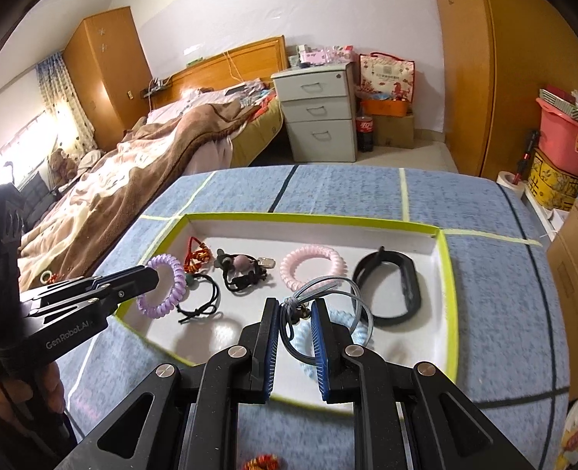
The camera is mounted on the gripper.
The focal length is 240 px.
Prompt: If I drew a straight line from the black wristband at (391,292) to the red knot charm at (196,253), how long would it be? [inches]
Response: 7.5 in

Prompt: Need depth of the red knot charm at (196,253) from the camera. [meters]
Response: 0.235 m

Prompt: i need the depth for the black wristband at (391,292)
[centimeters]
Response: 17.2 cm

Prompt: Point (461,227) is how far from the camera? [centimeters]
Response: 19.9 cm

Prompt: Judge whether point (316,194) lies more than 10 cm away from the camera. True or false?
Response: True

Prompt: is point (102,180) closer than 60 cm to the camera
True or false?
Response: False

